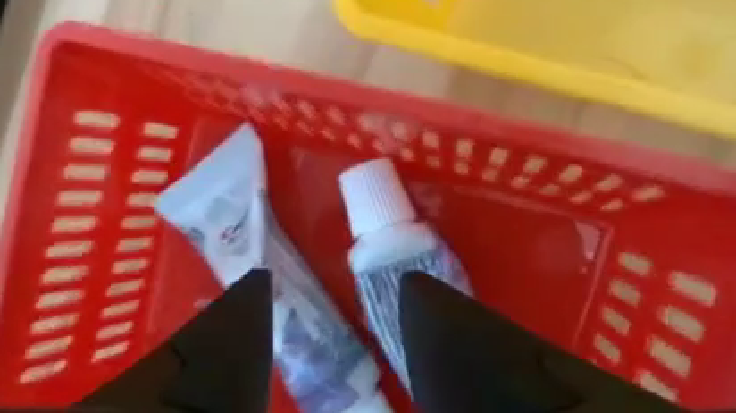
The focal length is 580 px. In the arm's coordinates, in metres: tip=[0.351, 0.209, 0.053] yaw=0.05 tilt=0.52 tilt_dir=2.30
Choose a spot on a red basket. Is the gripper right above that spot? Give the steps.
Red basket: pixel (711, 231)
Spot straight below the gripper: (379, 283)
Gap right in the picture ≈ 0.067 m
Gap up in the picture ≈ 0.013 m
Picture right, in the arm's axes = (cos(yaw), sin(yaw)) = (cos(0.05), sin(0.05)) = (0.999, 0.050)
Picture up, in the arm's axes = (-sin(yaw), cos(yaw)) = (-0.050, 0.999)
Move = gap right × picture right + gap up × picture up = 0.067 × (0.999, 0.050) + 0.013 × (-0.050, 0.999) = (0.066, 0.016) m
Target = tip + move = (0.351, 0.209) + (0.066, 0.016) = (0.417, 0.225) m
Distance to move = √(0.066² + 0.016²) = 0.068 m
Lined up (within 0.02 m)? 0.068 ≥ 0.02, so no
